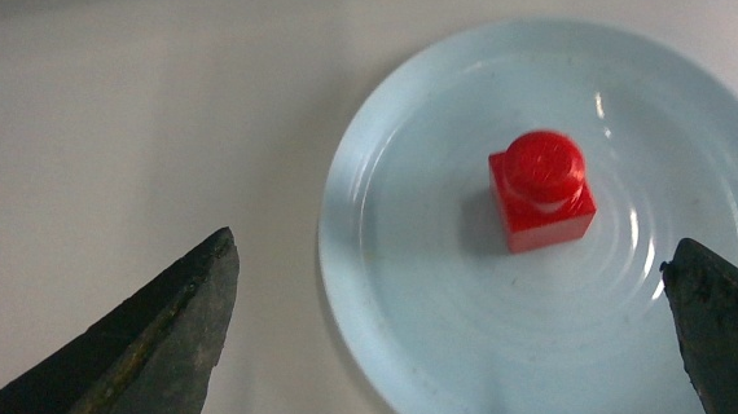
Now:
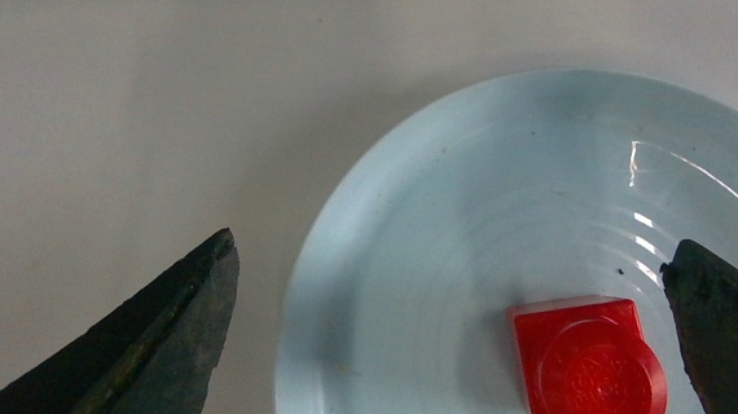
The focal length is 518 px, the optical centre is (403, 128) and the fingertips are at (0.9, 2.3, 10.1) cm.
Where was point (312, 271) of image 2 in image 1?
[340, 182]
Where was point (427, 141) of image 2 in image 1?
[416, 87]
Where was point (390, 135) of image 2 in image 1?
[385, 82]
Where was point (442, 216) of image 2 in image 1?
[433, 139]
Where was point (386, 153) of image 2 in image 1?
[386, 97]
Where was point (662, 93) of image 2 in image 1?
[579, 31]
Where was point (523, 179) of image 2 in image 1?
[489, 105]
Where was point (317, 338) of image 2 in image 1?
[349, 229]
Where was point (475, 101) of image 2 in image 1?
[447, 53]
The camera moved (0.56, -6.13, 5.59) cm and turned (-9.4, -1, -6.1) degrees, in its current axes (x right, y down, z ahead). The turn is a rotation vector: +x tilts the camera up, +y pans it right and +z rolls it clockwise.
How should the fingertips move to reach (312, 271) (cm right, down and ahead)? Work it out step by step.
In image 1: (340, 182)
Lens distortion: small
With the camera's turn undone = (340, 182) rotated by (9.4, 1, 6.1) degrees = (348, 90)
Shift in y = 90 − 271 = -181 px
Pixels from centre = 90 − 128 = -38 px
Depth = (focal length × move down − pixels from centre × move ahead) ÷ shift = (518 × (-6.13) − (-38) × 5.59) ÷ (-181) = (-3175.34 − (-212.42)) ÷ (-181) = -2962.92 ÷ (-181) = 16.4 cm
Right of the camera = (x − centre x) × depth ÷ focal length = (312 − 403) × 16.4 ÷ 518 = -2.9 cm
Down from the camera = (y − centre y) × depth ÷ focal length = (271 − 128) × 16.4 ÷ 518 = 4.5 cm
From the fingertips = (right, down, depth) − fingertips = (-2.9, 4.5, 16.4) − (0.9, 2.3, 10.1) = (-3.8, 2.2, 6.3) cm
Would closing now pinch that exact spot? no
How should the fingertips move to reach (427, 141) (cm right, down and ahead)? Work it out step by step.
In image 1: (416, 87)
Lens distortion: small
With the camera's turn undone = (416, 87) rotated by (9.4, 1, 6.1) degrees = (435, 2)
Shift in y = 2 − 141 = -139 px
Pixels from centre = 2 − 128 = -126 px
Depth = (focal length × move down − pixels from centre × move ahead) ÷ shift = (518 × (-6.13) − (-126) × 5.59) ÷ (-139) = (-3175.34 − (-704.34)) ÷ (-139) = -2471 ÷ (-139) = 17.8 cm
Right of the camera = (x − centre x) × depth ÷ focal length = (427 − 403) × 17.8 ÷ 518 = 0.8 cm
Down from the camera = (y − centre y) × depth ÷ focal length = (141 − 128) × 17.8 ÷ 518 = 0.4 cm
From the fingertips = (right, down, depth) − fingertips = (0.8, 0.4, 17.8) − (0.9, 2.3, 10.1) = (-0.1, -1.9, 7.7) cm
Would closing now pinch that exact spot? no
